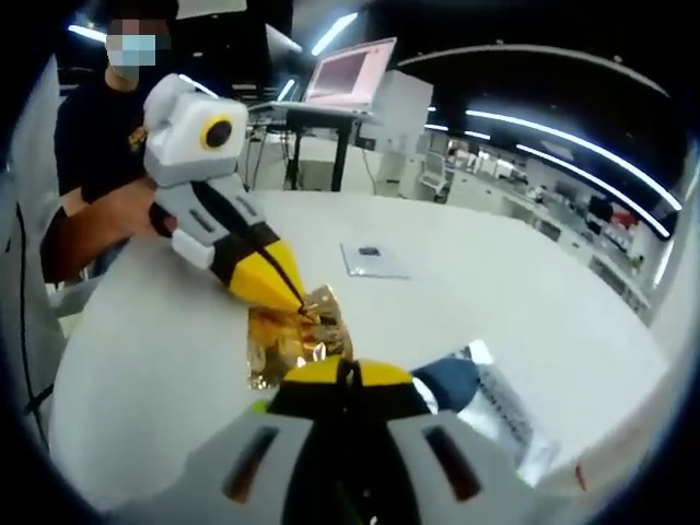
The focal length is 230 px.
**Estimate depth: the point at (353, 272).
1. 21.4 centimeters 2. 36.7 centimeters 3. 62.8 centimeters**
1

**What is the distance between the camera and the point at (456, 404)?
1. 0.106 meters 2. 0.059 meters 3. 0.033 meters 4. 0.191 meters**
1

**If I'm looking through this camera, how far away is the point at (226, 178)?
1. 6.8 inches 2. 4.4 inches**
1

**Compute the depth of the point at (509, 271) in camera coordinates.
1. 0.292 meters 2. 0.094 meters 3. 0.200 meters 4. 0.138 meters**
1

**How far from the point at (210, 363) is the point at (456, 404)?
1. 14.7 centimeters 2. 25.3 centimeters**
1

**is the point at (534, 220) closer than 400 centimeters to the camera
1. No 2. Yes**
2

